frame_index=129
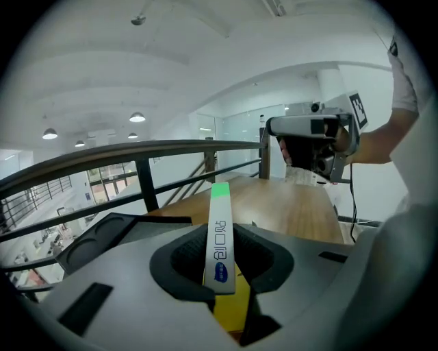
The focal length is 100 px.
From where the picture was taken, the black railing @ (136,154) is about 0.340m away.
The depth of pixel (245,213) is 0.339m.
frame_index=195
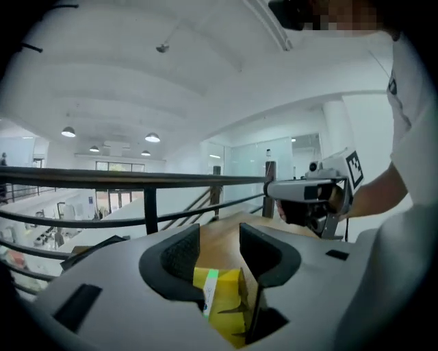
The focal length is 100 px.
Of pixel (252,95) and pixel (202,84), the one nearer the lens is pixel (252,95).
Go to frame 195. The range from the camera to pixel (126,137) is 5.239m.
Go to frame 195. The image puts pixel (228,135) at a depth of 5.168m.
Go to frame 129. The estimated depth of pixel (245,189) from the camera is 0.534m.
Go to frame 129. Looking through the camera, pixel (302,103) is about 2.605m away.
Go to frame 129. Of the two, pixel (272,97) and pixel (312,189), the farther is pixel (272,97).
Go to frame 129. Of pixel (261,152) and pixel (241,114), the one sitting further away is pixel (241,114).
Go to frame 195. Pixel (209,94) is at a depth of 3.071m.
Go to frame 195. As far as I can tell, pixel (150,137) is 3.383m from the camera.
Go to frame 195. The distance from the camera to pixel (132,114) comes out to 3.484m.
